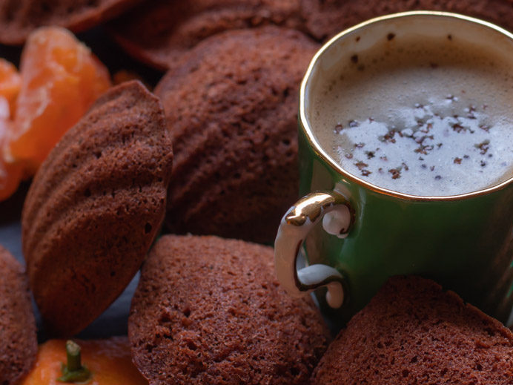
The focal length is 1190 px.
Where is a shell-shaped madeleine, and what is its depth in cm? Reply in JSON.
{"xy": [97, 207], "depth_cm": 28.6}
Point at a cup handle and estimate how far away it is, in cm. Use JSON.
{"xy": [298, 235], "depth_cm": 25.8}
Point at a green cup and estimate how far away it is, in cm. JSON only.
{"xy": [409, 222], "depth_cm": 26.3}
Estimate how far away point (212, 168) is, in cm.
31.3
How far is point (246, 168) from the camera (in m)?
0.32
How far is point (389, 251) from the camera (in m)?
0.27
